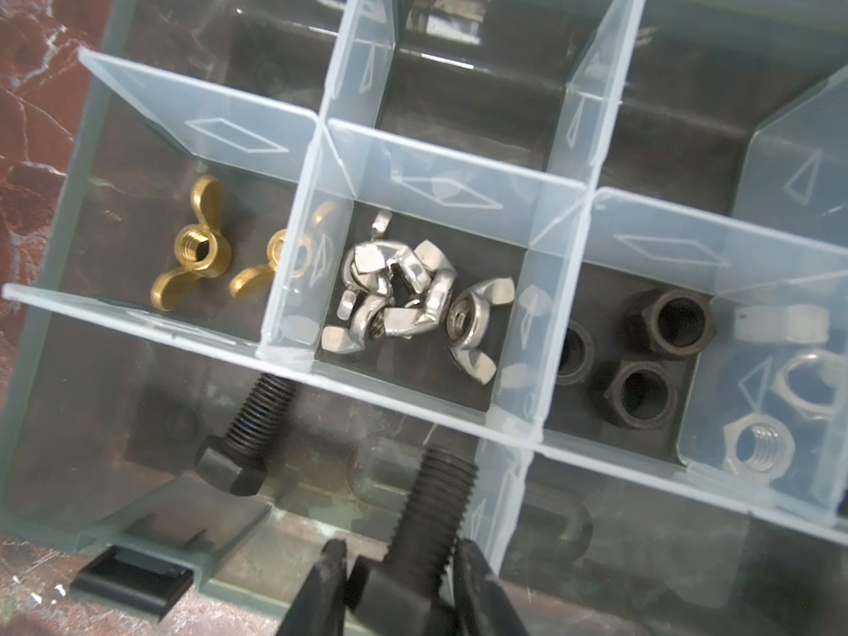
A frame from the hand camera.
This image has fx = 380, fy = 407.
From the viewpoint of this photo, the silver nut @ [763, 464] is 11.1 centimeters away.
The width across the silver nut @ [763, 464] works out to 2.0 centimeters.
